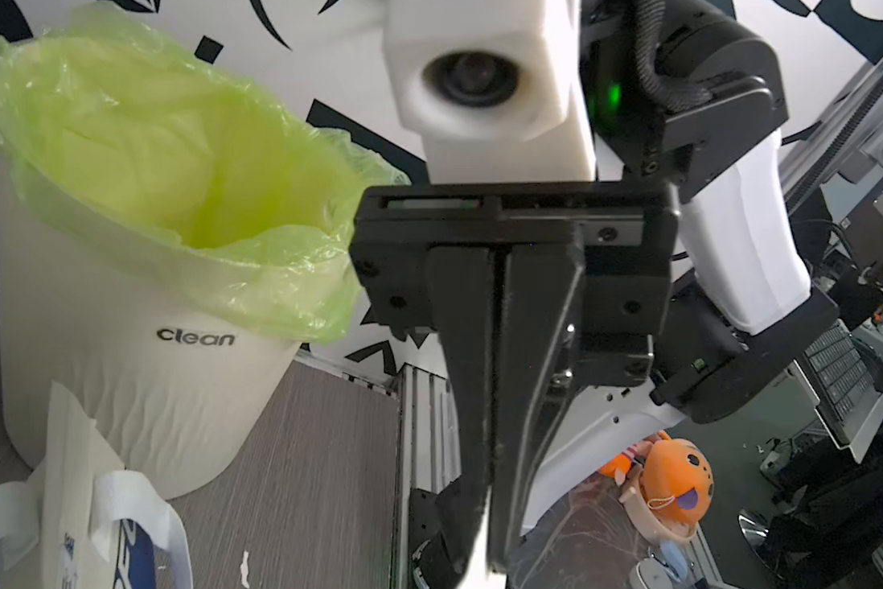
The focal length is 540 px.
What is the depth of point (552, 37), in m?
0.099
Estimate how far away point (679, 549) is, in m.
0.847
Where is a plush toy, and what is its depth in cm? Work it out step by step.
Location: (678, 477)
Endpoints: (665, 519), (689, 443)
Apparent size = sqrt((689 - 665)^2 + (519 - 443)^2) = 80 px
Real size: about 11.3 cm
Distance from the camera = focal length * real size / apparent size = 540 * 11.3 / 80 = 76.3 cm
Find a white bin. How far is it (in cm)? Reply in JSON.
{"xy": [174, 376], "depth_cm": 39.4}
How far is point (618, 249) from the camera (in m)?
0.166
